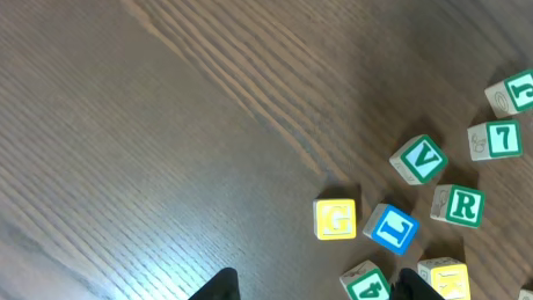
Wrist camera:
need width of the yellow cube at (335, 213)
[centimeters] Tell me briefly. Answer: I'd put it at 3.1 centimeters.
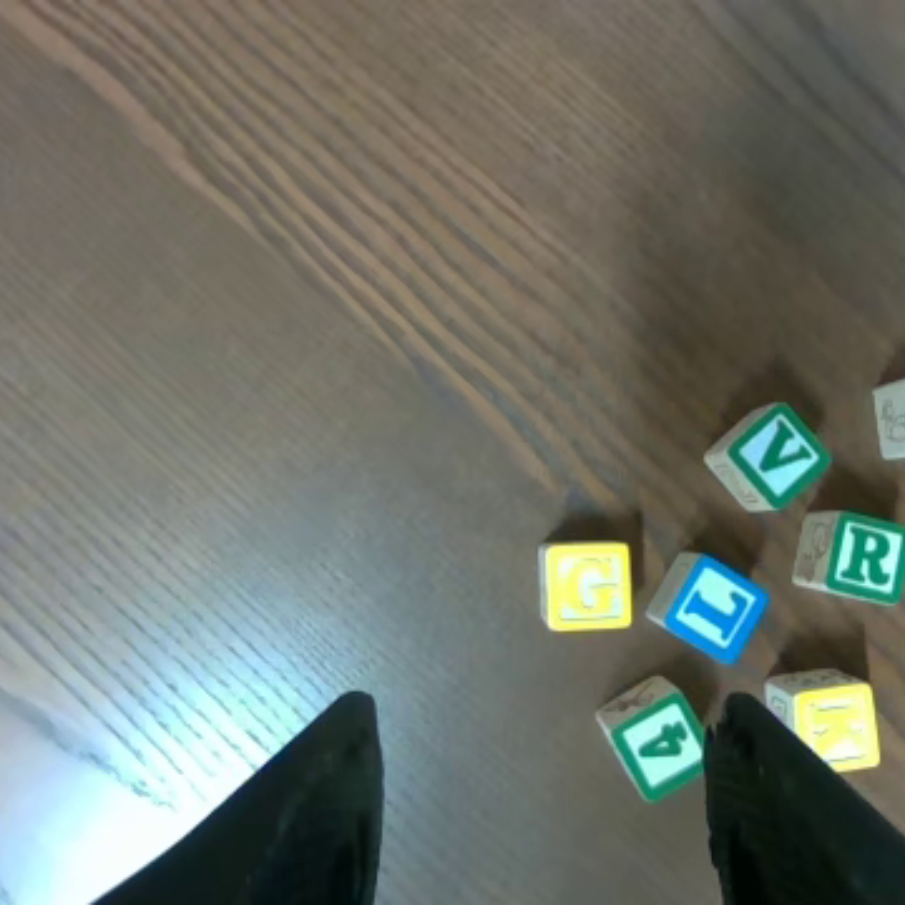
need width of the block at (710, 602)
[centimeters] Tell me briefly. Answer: I'd put it at 3.7 centimeters.
